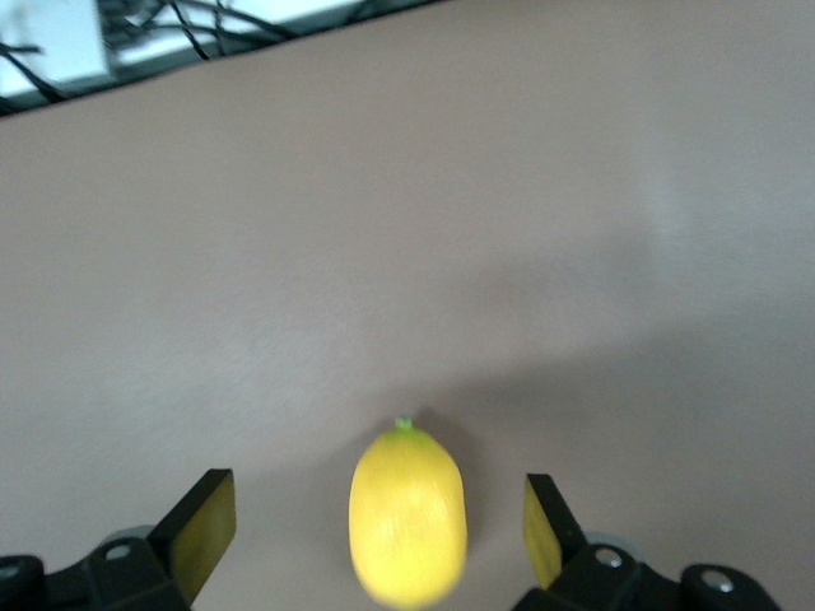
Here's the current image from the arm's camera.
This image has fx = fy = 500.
How far are the gripper fingertips from the lemon? (Unit: cm) Leave out the unit.
7.7
